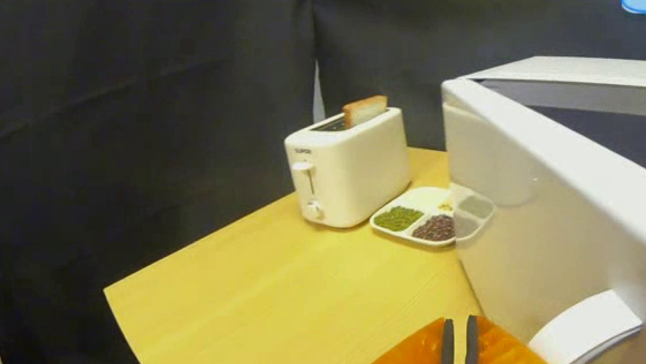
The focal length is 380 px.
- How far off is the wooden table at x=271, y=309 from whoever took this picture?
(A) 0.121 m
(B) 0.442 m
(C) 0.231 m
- (B) 0.442 m
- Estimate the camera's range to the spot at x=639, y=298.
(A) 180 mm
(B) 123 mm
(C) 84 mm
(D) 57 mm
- (C) 84 mm
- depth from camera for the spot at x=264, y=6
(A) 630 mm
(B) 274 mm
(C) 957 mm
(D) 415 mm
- (C) 957 mm
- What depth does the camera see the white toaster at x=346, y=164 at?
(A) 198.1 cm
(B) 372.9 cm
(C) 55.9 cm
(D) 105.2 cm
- (C) 55.9 cm
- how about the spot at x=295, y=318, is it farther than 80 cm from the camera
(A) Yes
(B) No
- (B) No
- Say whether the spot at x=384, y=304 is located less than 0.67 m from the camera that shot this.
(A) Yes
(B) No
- (A) Yes
